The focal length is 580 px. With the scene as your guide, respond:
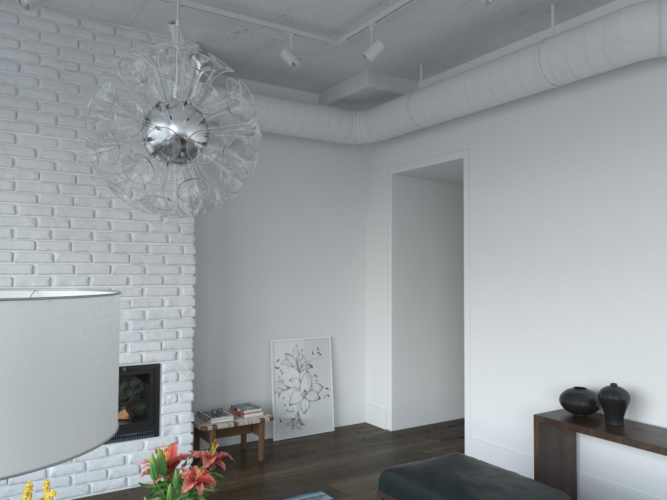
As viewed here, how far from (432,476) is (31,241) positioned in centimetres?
282

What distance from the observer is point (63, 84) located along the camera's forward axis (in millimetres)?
3822

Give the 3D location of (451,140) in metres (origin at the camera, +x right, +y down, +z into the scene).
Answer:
(0.99, -0.92, 4.87)

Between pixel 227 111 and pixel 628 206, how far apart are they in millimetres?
2792

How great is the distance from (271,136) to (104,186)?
1.79 meters

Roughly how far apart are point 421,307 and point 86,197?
3240 millimetres

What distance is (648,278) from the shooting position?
343cm

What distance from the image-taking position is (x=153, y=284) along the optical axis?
4103 millimetres

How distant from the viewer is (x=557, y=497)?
2738 millimetres

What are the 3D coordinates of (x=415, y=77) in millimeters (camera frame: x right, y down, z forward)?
(724, -1527, 5119)

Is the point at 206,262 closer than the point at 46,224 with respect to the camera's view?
No

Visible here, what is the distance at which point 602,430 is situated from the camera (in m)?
3.24

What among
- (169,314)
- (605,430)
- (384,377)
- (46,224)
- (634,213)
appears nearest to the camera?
(605,430)

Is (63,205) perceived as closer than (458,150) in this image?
Yes

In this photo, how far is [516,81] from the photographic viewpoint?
12.4ft

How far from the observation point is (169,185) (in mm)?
4185

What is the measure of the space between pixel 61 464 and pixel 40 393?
361 cm

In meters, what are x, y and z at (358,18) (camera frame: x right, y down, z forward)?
(0.17, -1.58, 3.93)

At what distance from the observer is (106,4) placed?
3.73m

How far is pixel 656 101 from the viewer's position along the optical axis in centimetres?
342

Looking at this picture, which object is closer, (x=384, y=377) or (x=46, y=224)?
(x=46, y=224)

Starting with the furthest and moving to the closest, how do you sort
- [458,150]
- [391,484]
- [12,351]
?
1. [458,150]
2. [391,484]
3. [12,351]

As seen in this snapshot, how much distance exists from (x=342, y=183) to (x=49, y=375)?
5109 millimetres
